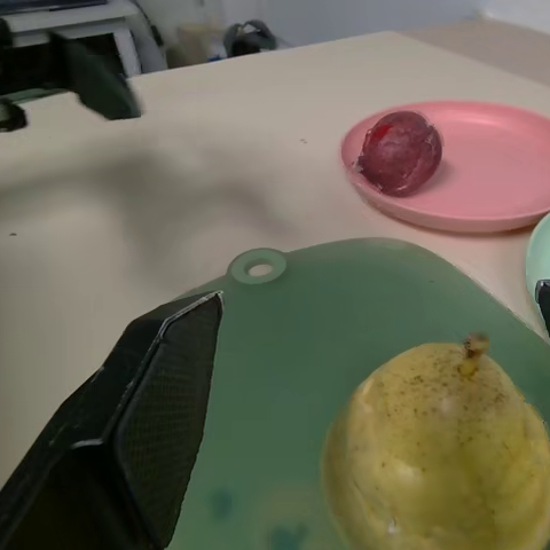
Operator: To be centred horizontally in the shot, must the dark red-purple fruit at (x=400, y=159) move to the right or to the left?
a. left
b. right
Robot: a. left
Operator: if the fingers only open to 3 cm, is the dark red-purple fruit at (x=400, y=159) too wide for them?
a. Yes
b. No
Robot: a. Yes
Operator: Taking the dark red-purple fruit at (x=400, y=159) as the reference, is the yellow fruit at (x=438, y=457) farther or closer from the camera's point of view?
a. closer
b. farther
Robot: a. closer
